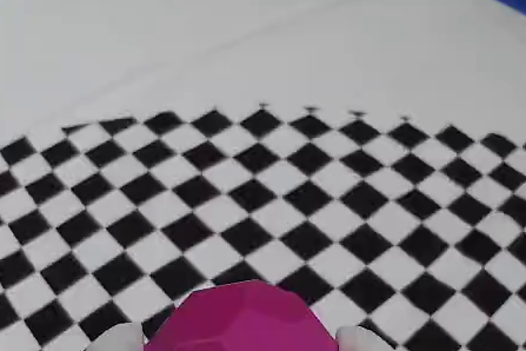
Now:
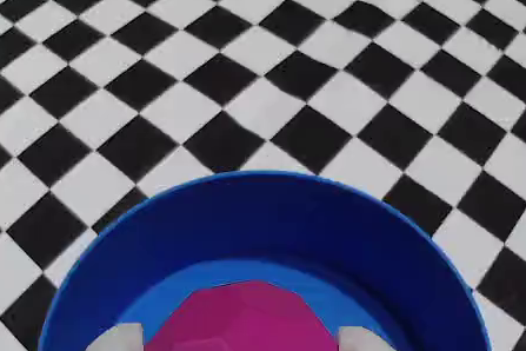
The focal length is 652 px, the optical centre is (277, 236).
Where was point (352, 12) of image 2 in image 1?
[469, 239]
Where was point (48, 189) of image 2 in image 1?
out of view
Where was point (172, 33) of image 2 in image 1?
[330, 245]
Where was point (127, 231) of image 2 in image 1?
out of view
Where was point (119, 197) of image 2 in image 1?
out of view
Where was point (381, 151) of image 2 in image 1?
out of view
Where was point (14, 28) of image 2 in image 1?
[193, 214]
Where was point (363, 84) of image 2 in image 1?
[473, 304]
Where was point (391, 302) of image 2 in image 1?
out of view
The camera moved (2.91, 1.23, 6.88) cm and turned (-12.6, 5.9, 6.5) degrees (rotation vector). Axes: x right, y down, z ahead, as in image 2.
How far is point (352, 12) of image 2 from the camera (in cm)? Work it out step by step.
Match in image 1: (469, 239)
Lens distortion: too large to triangulate
Estimated depth: about 23.8 cm
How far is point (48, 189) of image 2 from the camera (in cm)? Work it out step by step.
Match in image 1: out of view, so can't triangulate
Estimated depth: about 19.3 cm
